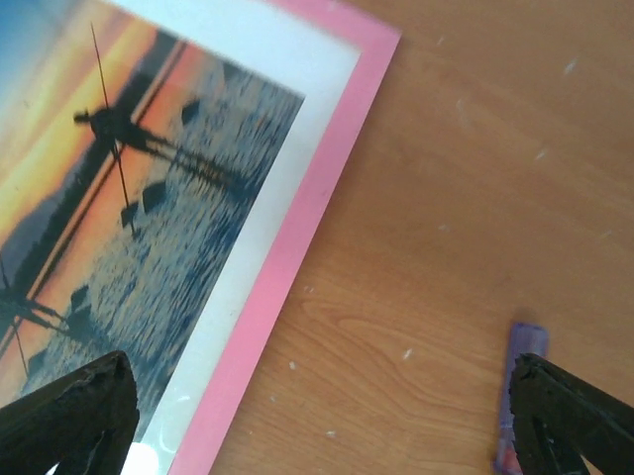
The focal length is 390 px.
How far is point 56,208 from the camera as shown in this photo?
0.227 metres

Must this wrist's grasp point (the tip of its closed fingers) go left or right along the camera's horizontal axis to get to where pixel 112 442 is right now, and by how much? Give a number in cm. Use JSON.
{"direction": "left", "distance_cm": 4.7}

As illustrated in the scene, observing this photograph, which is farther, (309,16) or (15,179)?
(309,16)

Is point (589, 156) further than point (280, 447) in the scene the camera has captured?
Yes

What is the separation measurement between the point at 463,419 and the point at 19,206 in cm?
30.4

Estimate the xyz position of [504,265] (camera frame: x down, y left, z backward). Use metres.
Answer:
(0.021, -0.132, -0.272)

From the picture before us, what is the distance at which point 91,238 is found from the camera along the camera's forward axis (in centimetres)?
22.8

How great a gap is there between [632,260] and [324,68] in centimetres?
27.0

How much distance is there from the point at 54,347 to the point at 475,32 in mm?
355

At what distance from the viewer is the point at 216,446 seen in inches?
8.85

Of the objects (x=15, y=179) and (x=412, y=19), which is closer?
(x=15, y=179)

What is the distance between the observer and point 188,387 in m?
0.226

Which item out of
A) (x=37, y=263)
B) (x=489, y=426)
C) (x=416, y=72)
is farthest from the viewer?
(x=416, y=72)

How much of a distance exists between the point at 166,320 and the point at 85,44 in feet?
0.595

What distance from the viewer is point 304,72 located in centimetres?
26.4

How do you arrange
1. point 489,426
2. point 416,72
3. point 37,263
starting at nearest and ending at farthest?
point 37,263 < point 489,426 < point 416,72

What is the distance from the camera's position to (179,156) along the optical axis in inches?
9.56

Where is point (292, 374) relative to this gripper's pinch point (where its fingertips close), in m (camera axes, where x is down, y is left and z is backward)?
(0.053, 0.016, -0.144)

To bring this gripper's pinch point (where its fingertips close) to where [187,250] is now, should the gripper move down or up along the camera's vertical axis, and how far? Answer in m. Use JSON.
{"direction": "up", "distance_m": 0.023}

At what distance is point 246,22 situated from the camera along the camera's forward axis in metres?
0.261

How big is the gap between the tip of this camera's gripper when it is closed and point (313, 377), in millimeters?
156

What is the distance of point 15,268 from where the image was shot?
21.9 cm

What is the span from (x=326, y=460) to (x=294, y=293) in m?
0.104

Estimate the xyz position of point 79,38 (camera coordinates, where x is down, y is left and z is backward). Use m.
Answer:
(-0.125, 0.150, -0.242)

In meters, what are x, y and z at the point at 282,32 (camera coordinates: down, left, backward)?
(-0.140, 0.023, -0.265)

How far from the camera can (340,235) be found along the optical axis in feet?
0.839

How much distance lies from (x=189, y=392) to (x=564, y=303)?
260 millimetres
